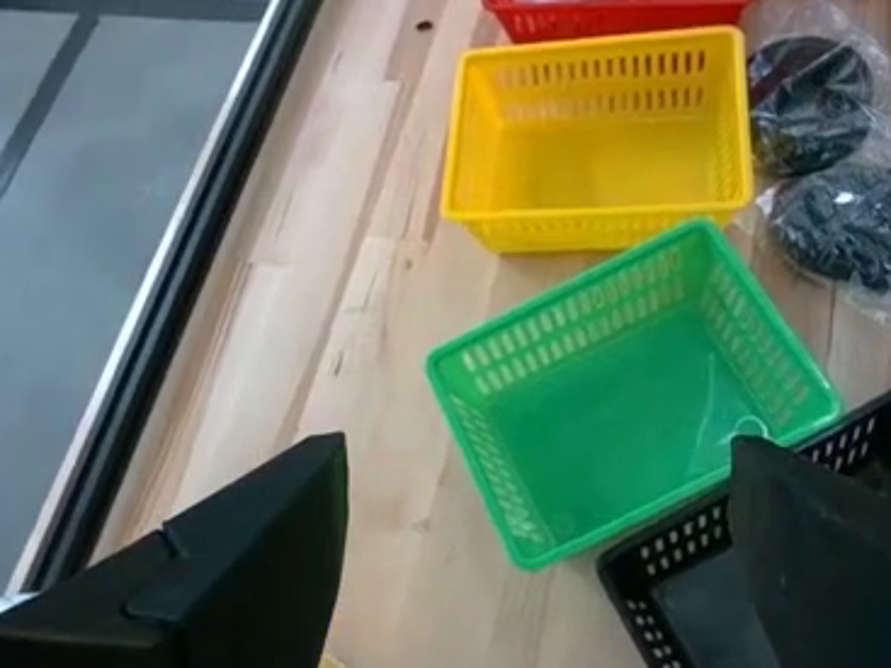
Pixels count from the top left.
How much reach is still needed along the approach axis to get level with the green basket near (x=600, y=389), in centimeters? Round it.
About 28 cm.
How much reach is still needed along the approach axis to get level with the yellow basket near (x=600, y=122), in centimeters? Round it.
About 39 cm.
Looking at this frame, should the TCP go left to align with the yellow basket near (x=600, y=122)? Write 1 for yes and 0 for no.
0
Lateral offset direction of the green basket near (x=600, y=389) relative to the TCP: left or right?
Right.
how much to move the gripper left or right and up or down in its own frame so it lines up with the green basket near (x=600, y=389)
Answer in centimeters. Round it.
Right 6 cm; down 10 cm.
